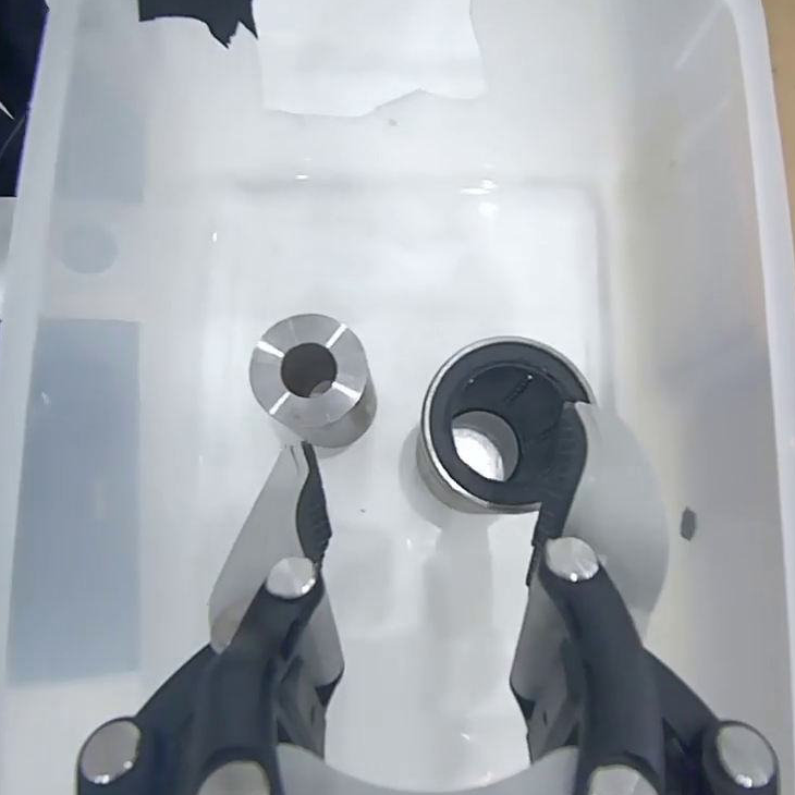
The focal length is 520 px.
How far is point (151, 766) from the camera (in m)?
0.067
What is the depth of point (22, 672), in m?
0.116
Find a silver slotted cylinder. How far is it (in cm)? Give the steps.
Pixel: (307, 371)
Edges: (276, 420), (357, 339)
Size in the image = √((357 − 276)² + (420 − 339)²) = 115 px
Physical size ≈ 3.7 cm
Depth = focal length × physical size ÷ size in the image = 520 × 3.7 ÷ 115 = 16.7 cm
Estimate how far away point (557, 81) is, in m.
0.179
